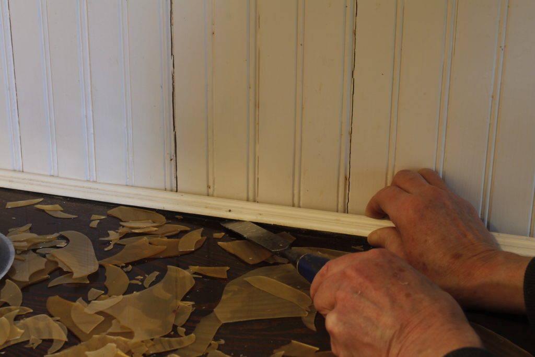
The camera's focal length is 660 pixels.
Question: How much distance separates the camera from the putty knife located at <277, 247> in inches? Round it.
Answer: 21 in

